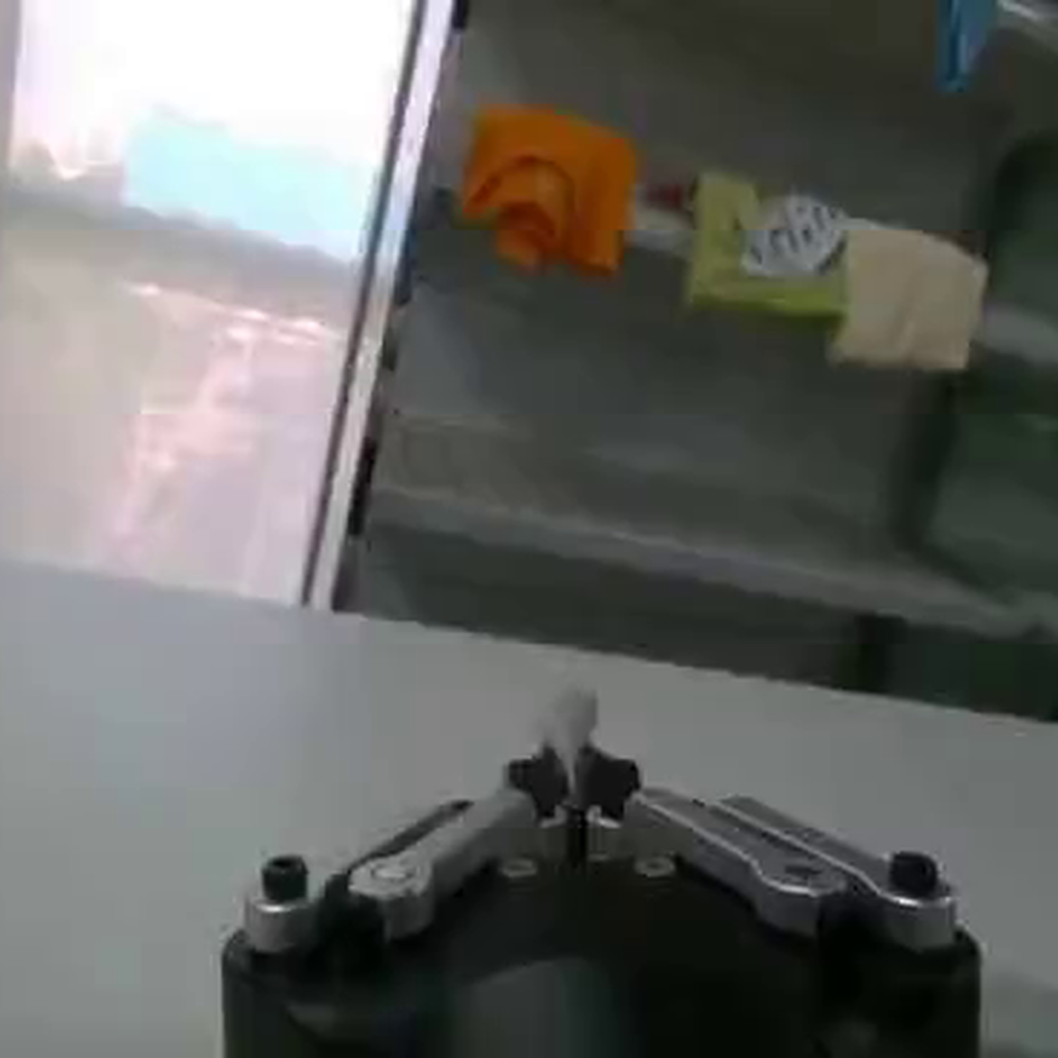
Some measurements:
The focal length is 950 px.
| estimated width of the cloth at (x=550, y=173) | 17.6 cm |
